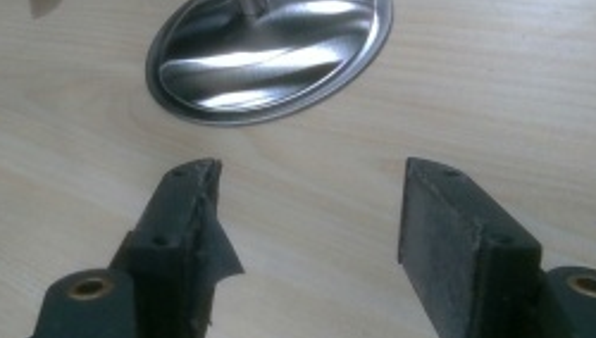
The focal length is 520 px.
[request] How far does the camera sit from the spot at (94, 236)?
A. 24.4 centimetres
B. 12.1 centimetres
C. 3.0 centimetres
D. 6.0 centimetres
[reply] A.
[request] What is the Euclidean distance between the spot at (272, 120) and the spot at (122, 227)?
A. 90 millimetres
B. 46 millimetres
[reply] A.
